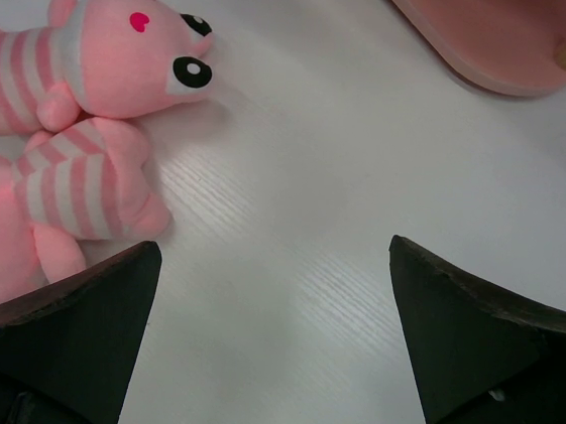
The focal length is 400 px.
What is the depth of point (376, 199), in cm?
34.6
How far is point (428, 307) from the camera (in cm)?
10.8
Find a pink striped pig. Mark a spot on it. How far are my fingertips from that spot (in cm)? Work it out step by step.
Where the fingertips would meet: at (273, 247), depth ~ 14.9 cm
Pink striped pig: at (116, 54), depth ~ 27.3 cm
Forward = object depth - fingertip depth = 27.3 - 14.9 = 12.4 cm
Right of the fingertips ~ -11.3 cm
Down from the fingertips ~ -11.7 cm
Distance = sqrt(forward**2 + right**2 + down**2) = sqrt(12.4**2 + (-11.3)**2 + (-11.7)**2) = 20.5 cm
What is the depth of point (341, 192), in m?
0.345
